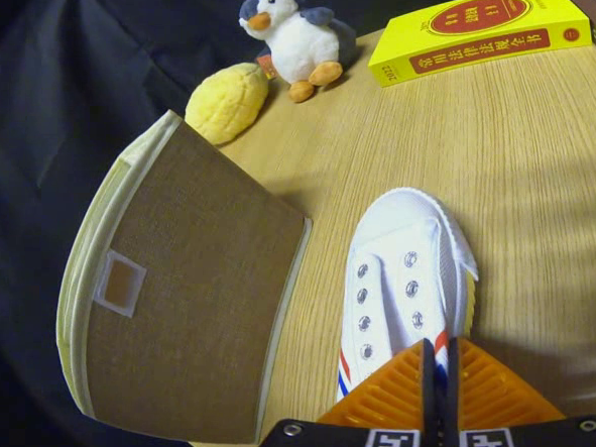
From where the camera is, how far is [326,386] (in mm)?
220

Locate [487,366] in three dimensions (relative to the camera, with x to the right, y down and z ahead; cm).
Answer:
(6.4, 6.4, 9.8)

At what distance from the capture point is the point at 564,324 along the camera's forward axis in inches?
5.05

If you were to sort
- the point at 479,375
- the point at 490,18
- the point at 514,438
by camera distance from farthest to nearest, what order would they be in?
the point at 490,18 → the point at 479,375 → the point at 514,438

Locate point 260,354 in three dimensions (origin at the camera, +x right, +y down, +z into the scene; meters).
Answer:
(-0.042, 0.125, 0.266)

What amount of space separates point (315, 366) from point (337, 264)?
0.321ft

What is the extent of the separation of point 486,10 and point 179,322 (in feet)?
1.64

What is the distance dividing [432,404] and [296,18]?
52.9 centimetres

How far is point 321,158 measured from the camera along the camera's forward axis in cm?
37.3

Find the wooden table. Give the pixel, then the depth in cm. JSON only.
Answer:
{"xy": [550, 133], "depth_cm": 19.5}

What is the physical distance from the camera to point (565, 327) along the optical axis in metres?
0.13

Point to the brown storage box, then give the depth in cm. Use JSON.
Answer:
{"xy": [186, 286], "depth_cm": 22.6}

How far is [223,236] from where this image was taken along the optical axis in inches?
9.92

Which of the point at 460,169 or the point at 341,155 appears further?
the point at 341,155

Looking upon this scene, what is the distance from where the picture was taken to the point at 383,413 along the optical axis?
0.09 metres

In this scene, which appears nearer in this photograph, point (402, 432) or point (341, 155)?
point (402, 432)

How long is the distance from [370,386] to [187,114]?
23.30 inches

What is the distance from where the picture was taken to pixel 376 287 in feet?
0.54

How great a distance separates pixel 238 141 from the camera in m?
0.57
